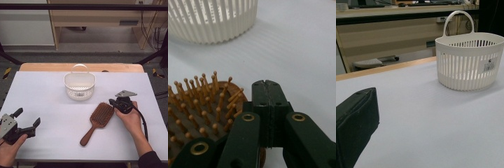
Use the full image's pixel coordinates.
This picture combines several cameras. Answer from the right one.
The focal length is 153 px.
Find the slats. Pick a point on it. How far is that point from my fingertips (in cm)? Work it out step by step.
Where the fingertips would meet: at (445, 94), depth ~ 11.4 cm
Slats: at (469, 59), depth ~ 29.8 cm
Forward = object depth - fingertip depth = 29.8 - 11.4 = 18.4 cm
Right of the fingertips ~ 6.5 cm
Down from the fingertips ~ -5.5 cm
Distance = sqrt(forward**2 + right**2 + down**2) = sqrt(18.4**2 + 6.5**2 + (-5.5)**2) = 20.3 cm
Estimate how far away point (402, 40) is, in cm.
149.1
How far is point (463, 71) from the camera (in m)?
0.313
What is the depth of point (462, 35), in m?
0.389
